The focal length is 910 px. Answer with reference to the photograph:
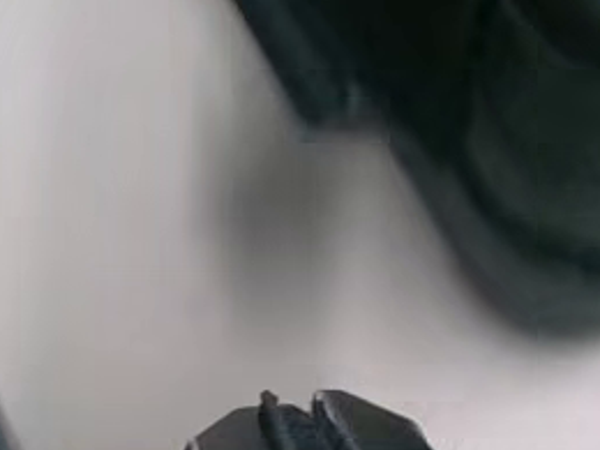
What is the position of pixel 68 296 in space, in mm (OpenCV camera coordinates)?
(-38, 12, 145)

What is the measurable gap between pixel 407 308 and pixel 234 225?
0.031 m

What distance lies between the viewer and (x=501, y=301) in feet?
0.436

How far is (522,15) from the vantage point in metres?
0.090

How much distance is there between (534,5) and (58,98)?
10.0 centimetres

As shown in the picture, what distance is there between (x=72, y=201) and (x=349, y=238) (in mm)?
48

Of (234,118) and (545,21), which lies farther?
(234,118)

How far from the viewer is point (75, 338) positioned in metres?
0.141

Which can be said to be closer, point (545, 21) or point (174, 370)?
point (545, 21)

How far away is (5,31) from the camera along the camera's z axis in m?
0.174

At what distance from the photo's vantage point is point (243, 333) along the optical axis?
13.7 cm

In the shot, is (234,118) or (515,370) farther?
(234,118)

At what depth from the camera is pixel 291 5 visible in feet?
0.428

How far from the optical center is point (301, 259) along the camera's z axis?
0.462 feet

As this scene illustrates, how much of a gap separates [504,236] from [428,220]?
0.081ft

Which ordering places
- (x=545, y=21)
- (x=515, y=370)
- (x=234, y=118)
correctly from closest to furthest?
(x=545, y=21)
(x=515, y=370)
(x=234, y=118)

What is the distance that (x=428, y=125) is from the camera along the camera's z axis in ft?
0.381

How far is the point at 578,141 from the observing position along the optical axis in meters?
0.094

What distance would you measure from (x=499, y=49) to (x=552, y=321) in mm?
48

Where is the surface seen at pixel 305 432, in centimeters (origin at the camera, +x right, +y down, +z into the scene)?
(0.0, 1.8, 7.9)

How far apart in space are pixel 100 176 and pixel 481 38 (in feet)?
0.255

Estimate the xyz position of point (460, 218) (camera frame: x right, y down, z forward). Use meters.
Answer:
(0.022, -0.001, 0.128)

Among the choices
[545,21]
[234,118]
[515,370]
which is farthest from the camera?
[234,118]
